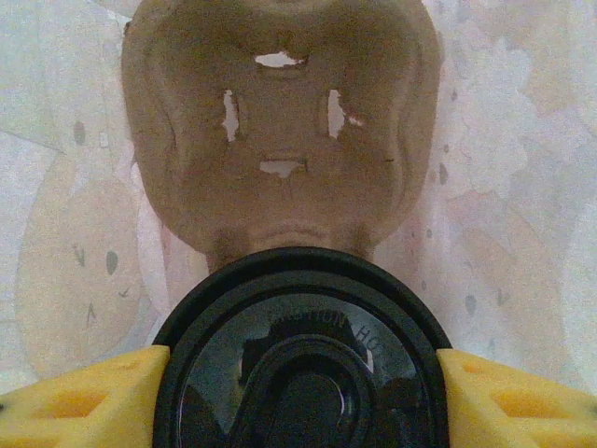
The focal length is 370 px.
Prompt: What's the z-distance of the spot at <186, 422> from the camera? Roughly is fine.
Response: 8 centimetres.

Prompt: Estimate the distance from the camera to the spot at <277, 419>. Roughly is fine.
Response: 8 centimetres.

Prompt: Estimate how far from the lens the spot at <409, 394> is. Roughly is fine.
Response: 8 centimetres.

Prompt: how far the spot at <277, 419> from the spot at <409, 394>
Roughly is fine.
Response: 3 centimetres.

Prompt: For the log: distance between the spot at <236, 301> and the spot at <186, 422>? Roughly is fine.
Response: 3 centimetres.

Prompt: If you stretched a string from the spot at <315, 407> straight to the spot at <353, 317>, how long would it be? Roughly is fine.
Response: 2 centimetres.

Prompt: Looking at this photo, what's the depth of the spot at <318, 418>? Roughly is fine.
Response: 8 centimetres.

